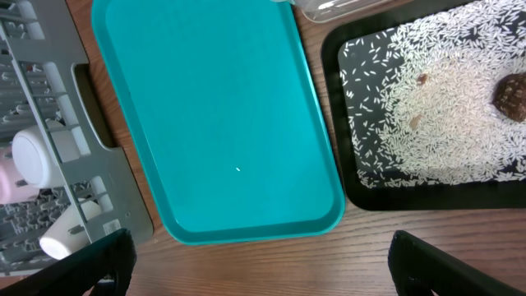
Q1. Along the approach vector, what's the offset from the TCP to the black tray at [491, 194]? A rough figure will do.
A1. 6 inches

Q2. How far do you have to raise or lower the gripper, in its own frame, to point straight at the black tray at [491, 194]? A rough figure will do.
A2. 3 inches down

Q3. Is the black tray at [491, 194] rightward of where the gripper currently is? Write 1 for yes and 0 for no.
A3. 1

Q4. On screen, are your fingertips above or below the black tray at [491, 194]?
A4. below

